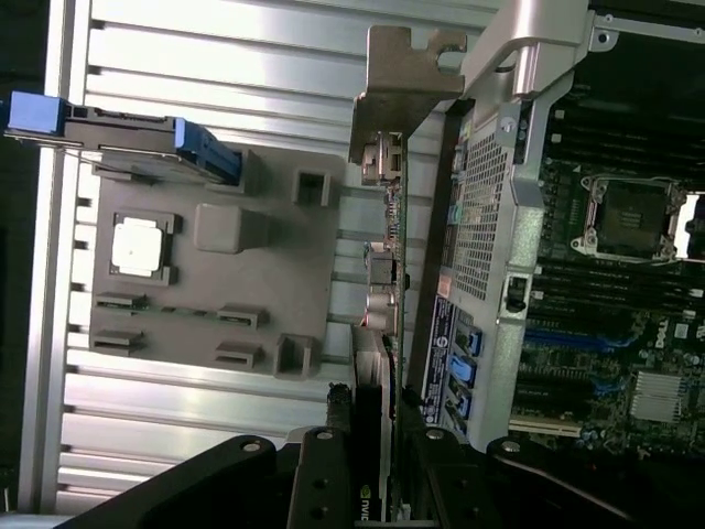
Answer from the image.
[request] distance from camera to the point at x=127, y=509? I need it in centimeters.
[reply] 7.5
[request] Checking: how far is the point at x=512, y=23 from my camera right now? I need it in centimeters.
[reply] 23.8
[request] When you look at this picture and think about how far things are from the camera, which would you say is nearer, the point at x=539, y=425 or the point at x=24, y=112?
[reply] point at x=24, y=112
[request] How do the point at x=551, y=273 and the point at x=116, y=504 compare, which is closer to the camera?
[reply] point at x=116, y=504
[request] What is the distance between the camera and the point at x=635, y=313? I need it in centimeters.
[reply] 39.5
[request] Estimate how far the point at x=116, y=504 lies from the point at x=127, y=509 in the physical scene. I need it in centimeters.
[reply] 0.3
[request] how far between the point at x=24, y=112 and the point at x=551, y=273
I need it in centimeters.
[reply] 40.3
